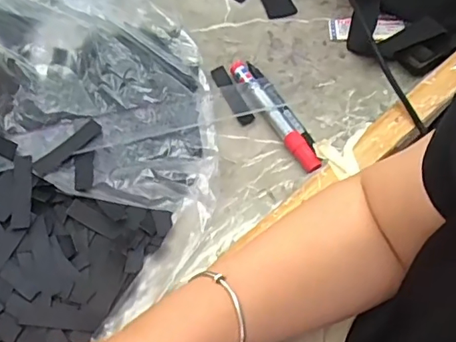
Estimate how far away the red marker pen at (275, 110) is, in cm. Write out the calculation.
Edges: (236, 61), (318, 169)
Actual size across the line of sight: about 12.7 cm
Apparent size = sqrt((318 - 236)^2 + (169 - 61)^2) = 136 px
Focal length: about 530 px
Distance = focal length * actual size / apparent size = 530 * 12.7 / 136 = 49.5 cm
